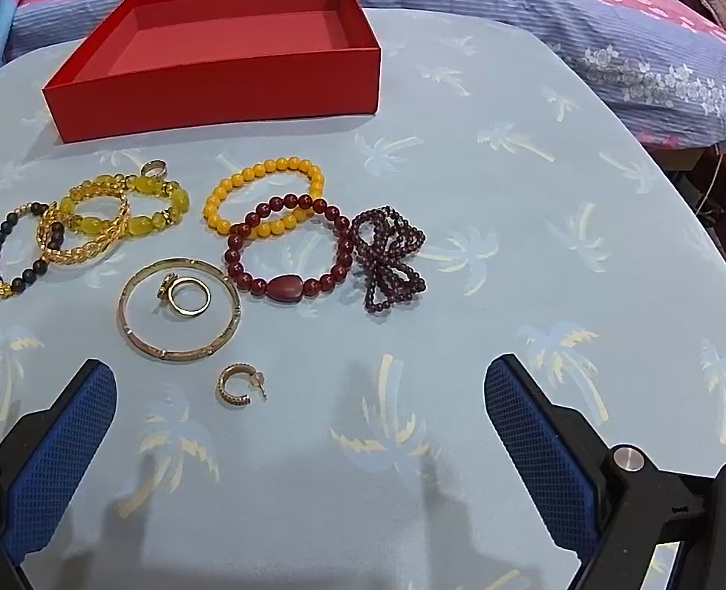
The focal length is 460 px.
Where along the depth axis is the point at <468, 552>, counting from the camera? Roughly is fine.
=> Close to 0.15 m.
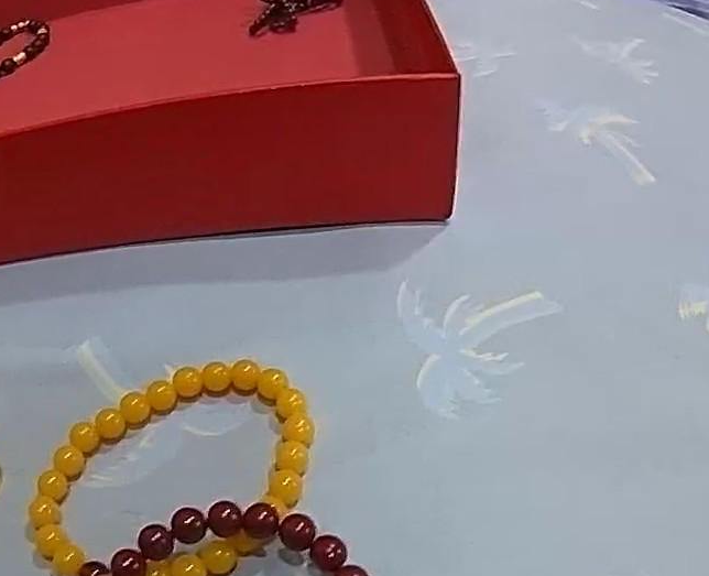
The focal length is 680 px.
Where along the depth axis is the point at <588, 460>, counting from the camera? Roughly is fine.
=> Close to 0.15 m.
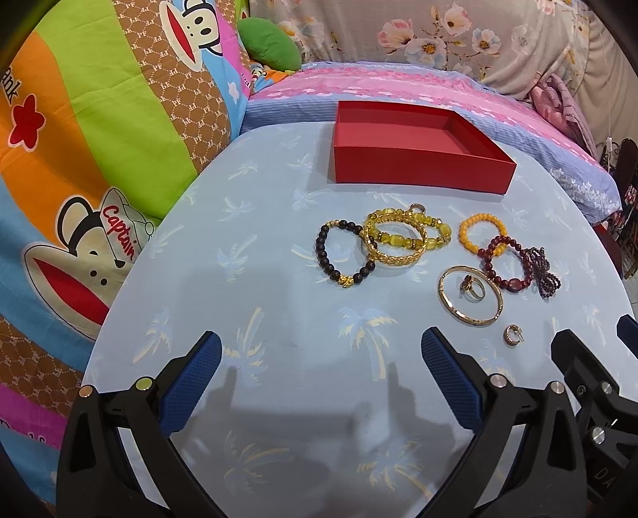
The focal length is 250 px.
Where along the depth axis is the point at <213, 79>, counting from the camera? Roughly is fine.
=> Close to 0.34 m.
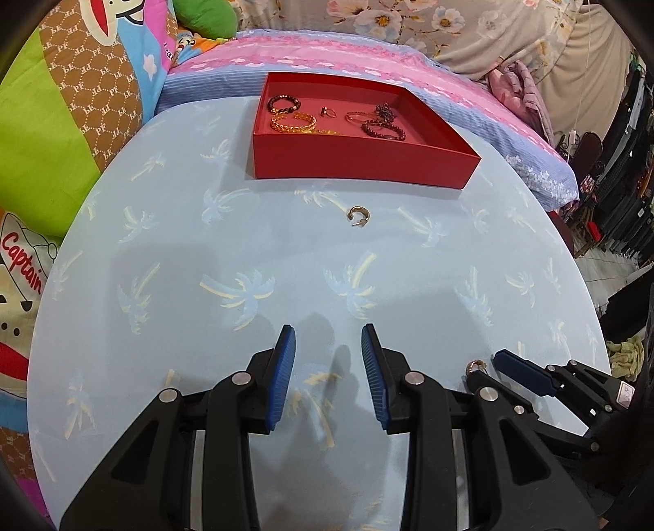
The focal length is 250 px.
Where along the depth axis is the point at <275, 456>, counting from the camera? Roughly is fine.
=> Close to 0.11 m.
